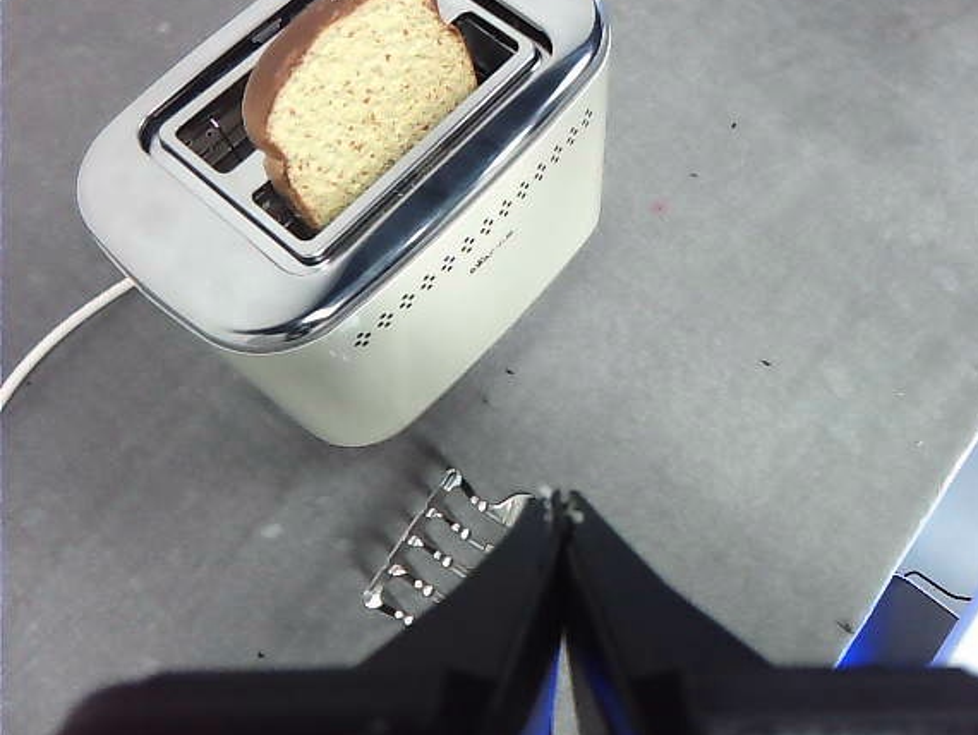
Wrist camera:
open gripper how much for the bread?
7.3 cm

Of the bread and the rack, which sits deeper in the scene?
the rack

Along whichever side is longest, how long is the bread?
10.3 cm

Which has the larger distance to the camera, the toaster or the tabletop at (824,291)?
the tabletop

